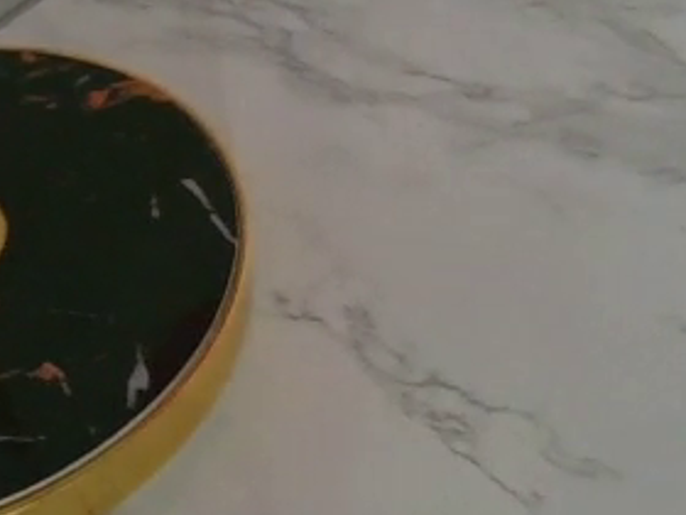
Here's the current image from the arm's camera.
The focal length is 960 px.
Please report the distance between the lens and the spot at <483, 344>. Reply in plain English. I'd say 24.9 cm.
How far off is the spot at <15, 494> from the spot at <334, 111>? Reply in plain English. ~15.4 cm
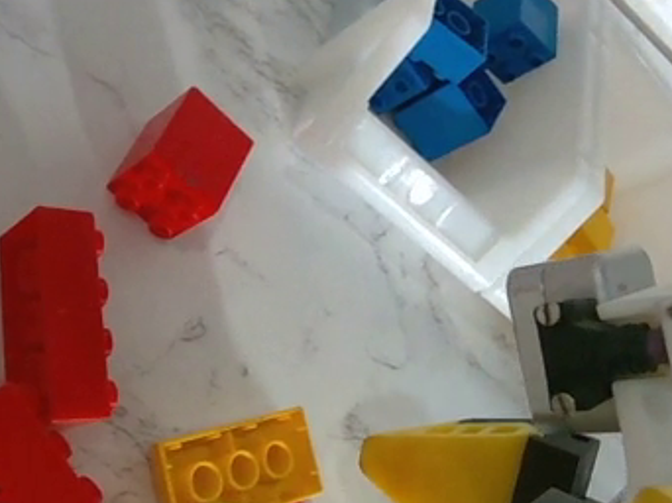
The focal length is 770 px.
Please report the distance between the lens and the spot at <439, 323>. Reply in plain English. I'd say 38.9 cm.
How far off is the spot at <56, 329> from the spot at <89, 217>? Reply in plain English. ~3.8 cm
